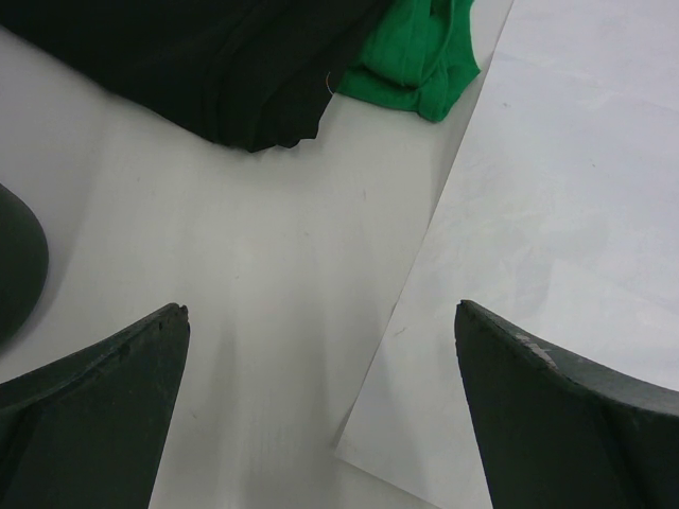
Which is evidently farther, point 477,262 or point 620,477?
point 477,262

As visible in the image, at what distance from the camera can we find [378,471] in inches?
6.85

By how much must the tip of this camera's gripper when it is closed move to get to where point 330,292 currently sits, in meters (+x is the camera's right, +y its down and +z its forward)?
(0.002, -0.002, 0.058)

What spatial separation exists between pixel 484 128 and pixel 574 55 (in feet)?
0.320

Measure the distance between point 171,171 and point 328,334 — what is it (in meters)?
0.117

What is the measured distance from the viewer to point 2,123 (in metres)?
0.238

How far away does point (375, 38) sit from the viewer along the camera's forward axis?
9.93 inches

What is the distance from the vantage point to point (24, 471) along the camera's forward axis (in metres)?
0.066

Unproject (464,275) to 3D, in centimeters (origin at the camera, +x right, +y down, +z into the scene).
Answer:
(5.8, 1.0, 21.5)

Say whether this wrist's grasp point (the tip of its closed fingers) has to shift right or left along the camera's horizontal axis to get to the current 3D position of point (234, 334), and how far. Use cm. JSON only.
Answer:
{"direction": "left", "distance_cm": 3.9}

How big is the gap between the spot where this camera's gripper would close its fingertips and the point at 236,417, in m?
0.065

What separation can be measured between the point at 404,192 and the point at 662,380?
14.0 cm

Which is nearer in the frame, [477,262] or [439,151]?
[477,262]

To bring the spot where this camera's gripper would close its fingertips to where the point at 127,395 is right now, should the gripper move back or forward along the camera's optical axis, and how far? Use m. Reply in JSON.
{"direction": "back", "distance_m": 0.049}

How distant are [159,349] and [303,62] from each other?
15.5cm

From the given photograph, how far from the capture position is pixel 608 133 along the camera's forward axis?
262 mm

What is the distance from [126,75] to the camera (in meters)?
0.237

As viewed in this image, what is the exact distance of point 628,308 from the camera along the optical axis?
21.1cm

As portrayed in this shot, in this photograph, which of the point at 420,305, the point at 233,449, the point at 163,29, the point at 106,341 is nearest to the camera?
the point at 106,341

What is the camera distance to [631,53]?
0.297 m

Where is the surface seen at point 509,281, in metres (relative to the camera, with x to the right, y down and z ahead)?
(0.079, 0.013, 0.215)

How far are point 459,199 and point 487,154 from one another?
0.034 m

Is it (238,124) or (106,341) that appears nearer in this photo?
(106,341)

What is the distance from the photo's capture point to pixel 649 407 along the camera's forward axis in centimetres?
6.6

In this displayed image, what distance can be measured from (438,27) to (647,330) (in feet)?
0.629

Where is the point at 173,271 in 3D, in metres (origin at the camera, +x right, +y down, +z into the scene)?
(-0.076, 0.008, 0.206)

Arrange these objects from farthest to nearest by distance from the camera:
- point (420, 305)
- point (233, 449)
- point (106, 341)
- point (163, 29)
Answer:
point (163, 29) > point (420, 305) > point (233, 449) > point (106, 341)
